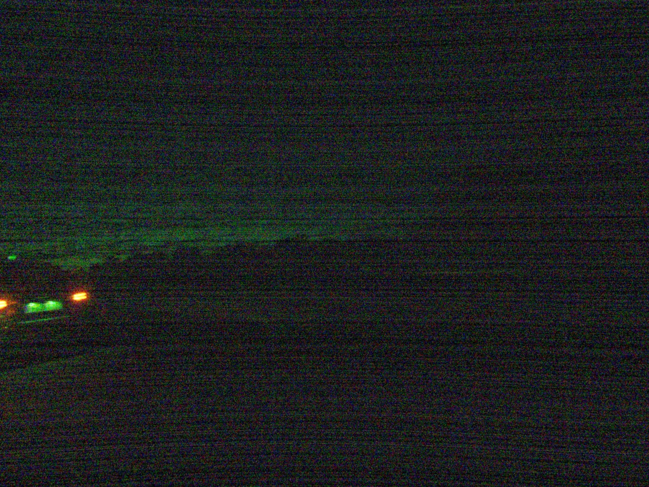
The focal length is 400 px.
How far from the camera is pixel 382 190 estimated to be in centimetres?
1671

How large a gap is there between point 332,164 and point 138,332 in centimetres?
1246

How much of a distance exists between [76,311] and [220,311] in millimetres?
2506

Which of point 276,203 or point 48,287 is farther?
point 276,203

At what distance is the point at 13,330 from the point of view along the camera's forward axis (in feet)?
15.2

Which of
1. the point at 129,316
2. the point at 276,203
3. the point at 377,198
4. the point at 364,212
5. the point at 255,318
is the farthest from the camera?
the point at 276,203

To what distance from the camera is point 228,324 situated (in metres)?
9.05

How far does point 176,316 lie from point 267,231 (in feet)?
36.5

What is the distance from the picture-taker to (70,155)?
30.9m

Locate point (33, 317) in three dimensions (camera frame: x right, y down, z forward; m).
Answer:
(-3.68, 0.89, 4.81)

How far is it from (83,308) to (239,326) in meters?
3.84

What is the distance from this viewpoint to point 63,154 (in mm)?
30685

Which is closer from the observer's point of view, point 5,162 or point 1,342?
point 1,342

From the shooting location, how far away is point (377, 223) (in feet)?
51.5

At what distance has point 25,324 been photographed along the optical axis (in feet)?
15.6

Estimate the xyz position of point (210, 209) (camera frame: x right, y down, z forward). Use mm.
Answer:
(-6409, -1857, 22062)

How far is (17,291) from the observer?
15.9 feet

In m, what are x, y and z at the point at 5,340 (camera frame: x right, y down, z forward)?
(-3.95, 1.15, 4.67)

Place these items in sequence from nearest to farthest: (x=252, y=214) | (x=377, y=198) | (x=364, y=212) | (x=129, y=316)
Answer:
(x=129, y=316) → (x=377, y=198) → (x=364, y=212) → (x=252, y=214)

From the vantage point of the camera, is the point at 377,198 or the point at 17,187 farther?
the point at 17,187

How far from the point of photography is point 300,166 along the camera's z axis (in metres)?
23.0

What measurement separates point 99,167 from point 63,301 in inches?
1132

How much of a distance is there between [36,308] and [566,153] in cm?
3867
